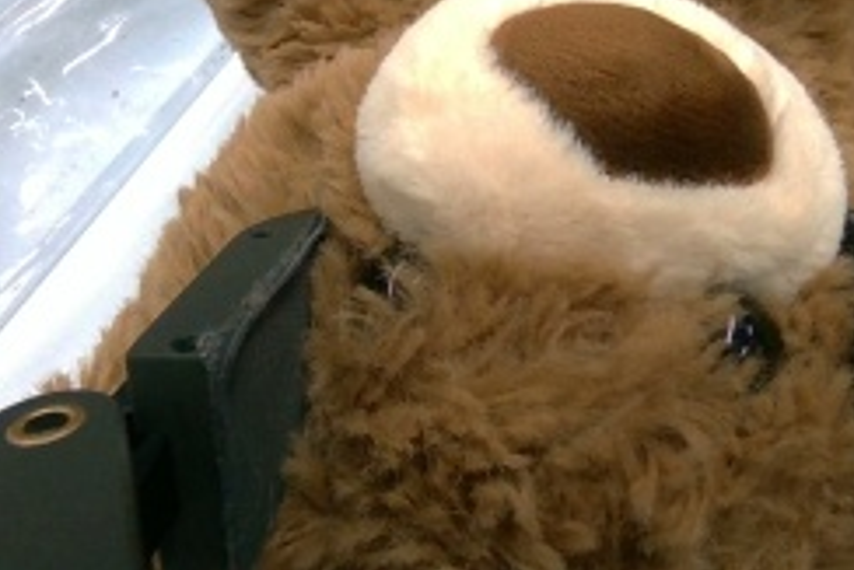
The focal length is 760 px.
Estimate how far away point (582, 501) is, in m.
0.080
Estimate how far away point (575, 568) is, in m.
0.079
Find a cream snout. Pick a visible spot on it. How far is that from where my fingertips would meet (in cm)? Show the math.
Where the fingertips would meet: at (579, 260), depth ≈ 11.4 cm
Cream snout: at (516, 190), depth ≈ 8.5 cm
Ahead = object depth - fingertip depth = 8.5 - 11.4 = -2.9 cm
Right of the fingertips ≈ -0.9 cm
Down from the fingertips ≈ -1.0 cm
Distance = √(ahead² + right² + down²) = √((-2.9)² + (-0.9)² + (-1.0)²) = 3.2 cm
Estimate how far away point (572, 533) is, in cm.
7.9
